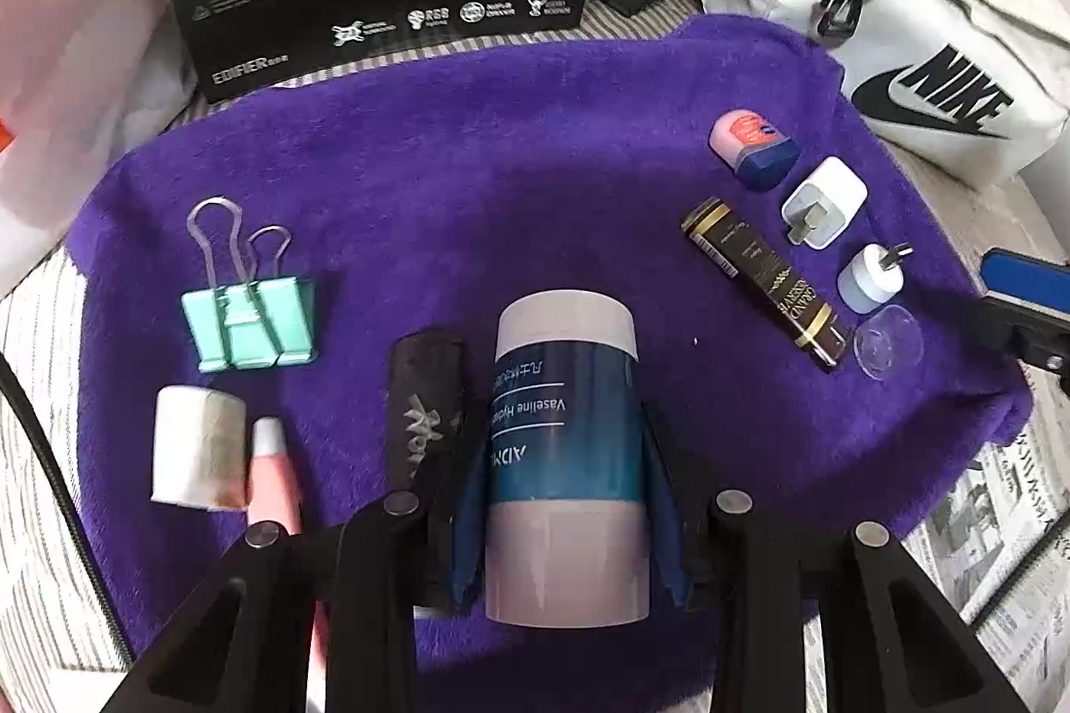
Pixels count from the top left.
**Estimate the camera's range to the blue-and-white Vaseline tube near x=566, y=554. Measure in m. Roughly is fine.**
0.08 meters.

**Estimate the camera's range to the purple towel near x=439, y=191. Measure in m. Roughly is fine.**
0.16 meters.

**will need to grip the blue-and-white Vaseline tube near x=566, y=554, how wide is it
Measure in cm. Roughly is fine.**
3 centimeters.

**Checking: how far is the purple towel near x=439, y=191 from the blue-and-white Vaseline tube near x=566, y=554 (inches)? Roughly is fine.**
5 inches.

